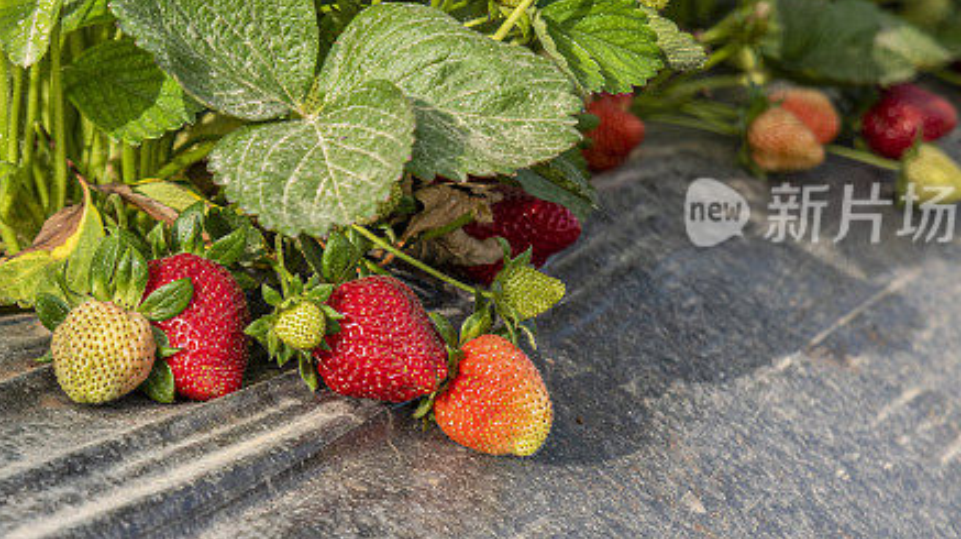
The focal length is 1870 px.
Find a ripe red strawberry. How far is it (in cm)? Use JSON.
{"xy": [203, 326], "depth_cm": 48.2}
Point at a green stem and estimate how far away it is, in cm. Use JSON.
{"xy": [412, 260], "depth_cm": 48.4}
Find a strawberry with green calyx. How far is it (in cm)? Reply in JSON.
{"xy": [111, 324], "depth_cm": 47.2}
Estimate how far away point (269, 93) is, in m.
0.473
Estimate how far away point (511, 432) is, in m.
0.485
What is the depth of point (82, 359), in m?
0.471
